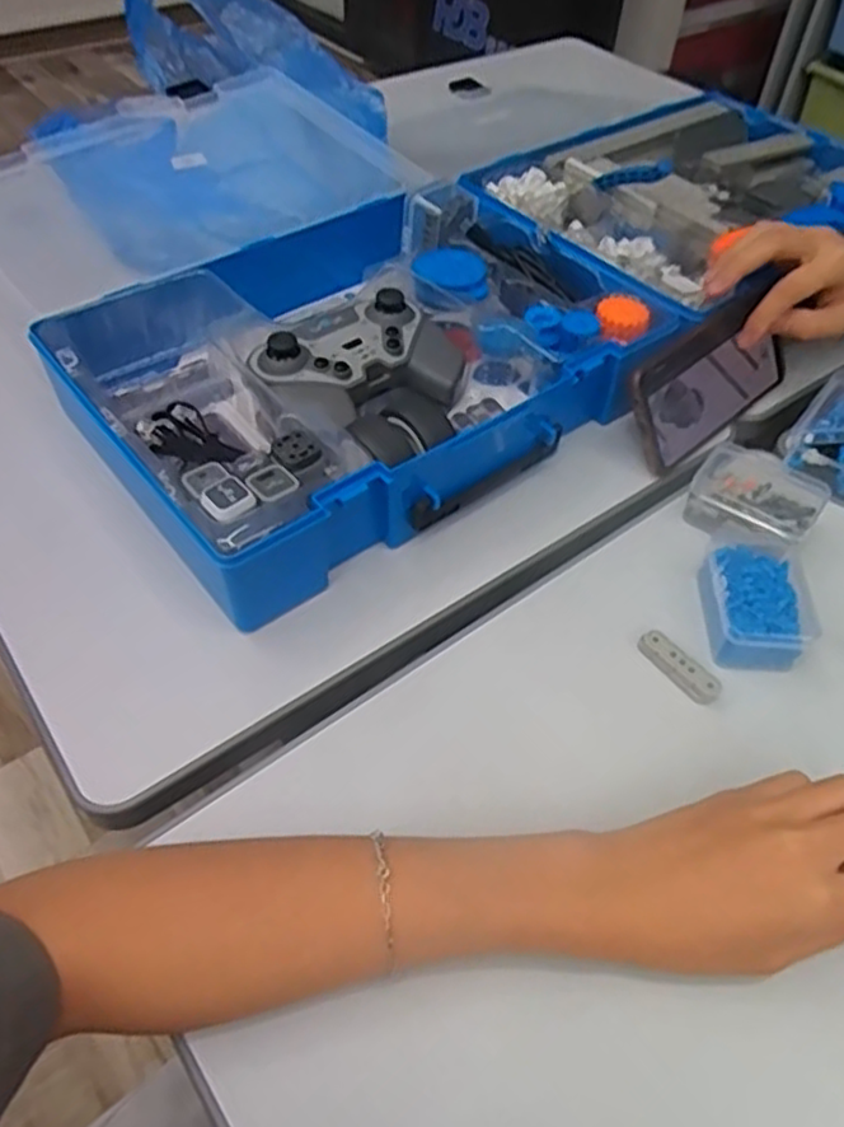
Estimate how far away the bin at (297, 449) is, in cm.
55.1
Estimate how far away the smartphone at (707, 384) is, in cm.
55.1
